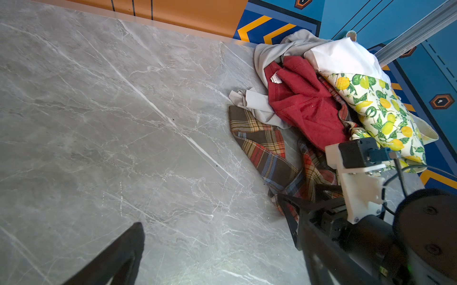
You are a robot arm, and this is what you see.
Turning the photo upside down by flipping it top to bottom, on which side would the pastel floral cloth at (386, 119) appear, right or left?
Right.
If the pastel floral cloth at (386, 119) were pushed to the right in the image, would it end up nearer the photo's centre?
No.
